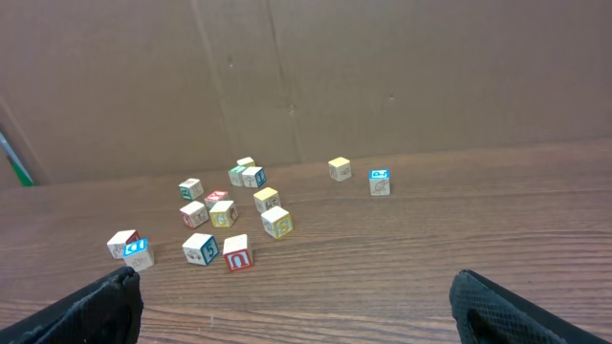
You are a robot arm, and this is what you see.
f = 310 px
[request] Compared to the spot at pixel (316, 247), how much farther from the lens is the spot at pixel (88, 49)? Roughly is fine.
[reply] My estimate is 25 centimetres.
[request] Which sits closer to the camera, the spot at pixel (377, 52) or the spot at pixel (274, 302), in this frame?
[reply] It's the spot at pixel (274, 302).
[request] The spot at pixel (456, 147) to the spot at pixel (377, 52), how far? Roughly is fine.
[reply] Approximately 23 centimetres.
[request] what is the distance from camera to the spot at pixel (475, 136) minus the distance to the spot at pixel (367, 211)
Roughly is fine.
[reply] It's 12 centimetres farther away.
